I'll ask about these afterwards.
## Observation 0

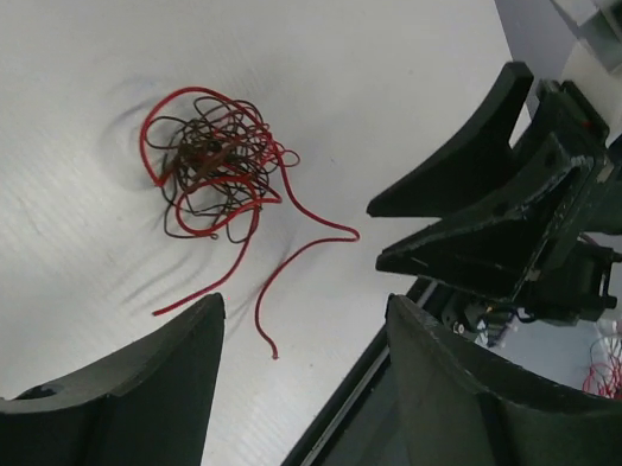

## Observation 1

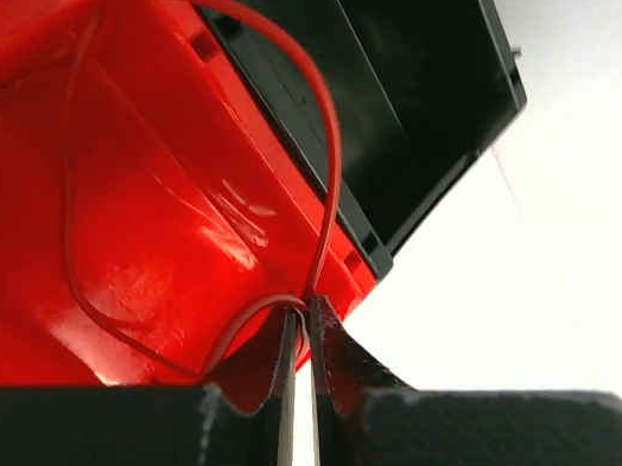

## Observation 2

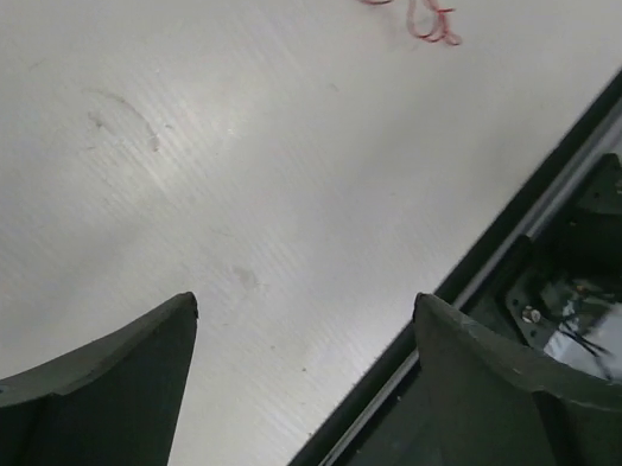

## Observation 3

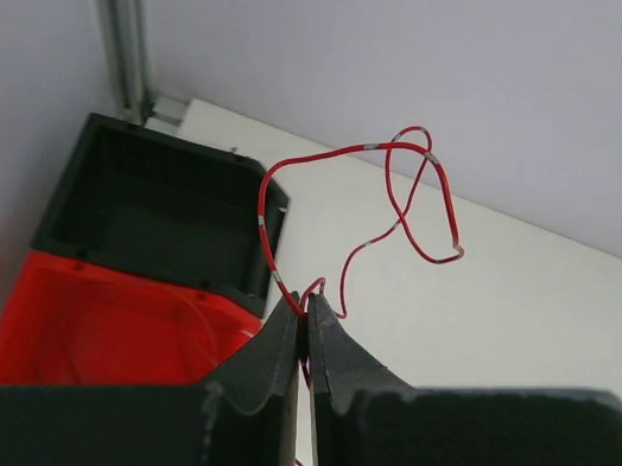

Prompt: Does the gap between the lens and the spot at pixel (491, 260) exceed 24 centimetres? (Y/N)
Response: Y.

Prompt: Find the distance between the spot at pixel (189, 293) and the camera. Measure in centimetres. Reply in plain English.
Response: Along the camera's viewing axis, the spot at pixel (189, 293) is 34.1 centimetres out.

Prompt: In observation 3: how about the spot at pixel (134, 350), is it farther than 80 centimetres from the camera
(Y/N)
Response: N.

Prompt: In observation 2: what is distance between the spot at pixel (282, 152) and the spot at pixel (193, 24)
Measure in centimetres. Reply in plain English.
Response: The estimated distance from the spot at pixel (193, 24) to the spot at pixel (282, 152) is 8.4 centimetres.

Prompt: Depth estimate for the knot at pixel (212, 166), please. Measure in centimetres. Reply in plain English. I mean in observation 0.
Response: The camera is separated from the knot at pixel (212, 166) by 33.1 centimetres.

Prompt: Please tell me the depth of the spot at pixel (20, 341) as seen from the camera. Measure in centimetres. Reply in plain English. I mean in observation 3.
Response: In camera coordinates, the spot at pixel (20, 341) has a depth of 31.4 centimetres.

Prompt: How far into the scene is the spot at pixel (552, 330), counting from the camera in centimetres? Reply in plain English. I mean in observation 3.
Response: The spot at pixel (552, 330) appears at a camera distance of 50.9 centimetres.

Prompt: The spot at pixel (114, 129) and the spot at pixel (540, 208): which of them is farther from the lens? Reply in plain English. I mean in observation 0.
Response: In terms of distance to the camera, between the spot at pixel (114, 129) and the spot at pixel (540, 208) the larger belongs to the spot at pixel (114, 129).

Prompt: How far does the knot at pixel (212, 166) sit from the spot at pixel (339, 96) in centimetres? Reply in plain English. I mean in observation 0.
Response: The distance of the spot at pixel (339, 96) from the knot at pixel (212, 166) is about 15.5 centimetres.

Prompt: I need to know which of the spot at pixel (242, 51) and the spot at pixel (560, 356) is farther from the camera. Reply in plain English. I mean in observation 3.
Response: Of the spot at pixel (242, 51) and the spot at pixel (560, 356), the more remote from the camera is the spot at pixel (560, 356).

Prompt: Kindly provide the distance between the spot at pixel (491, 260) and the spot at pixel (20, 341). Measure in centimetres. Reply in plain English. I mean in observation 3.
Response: A string stretched from the spot at pixel (491, 260) to the spot at pixel (20, 341) would measure 45.7 centimetres.

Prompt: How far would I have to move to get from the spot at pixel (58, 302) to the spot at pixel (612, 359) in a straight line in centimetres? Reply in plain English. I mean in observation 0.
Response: Measured point to point, the spot at pixel (58, 302) and the spot at pixel (612, 359) are 101.2 centimetres apart.

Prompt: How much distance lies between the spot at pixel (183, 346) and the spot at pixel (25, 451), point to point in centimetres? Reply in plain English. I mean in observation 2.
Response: The 3D distance between the spot at pixel (183, 346) and the spot at pixel (25, 451) comes to 7.3 centimetres.

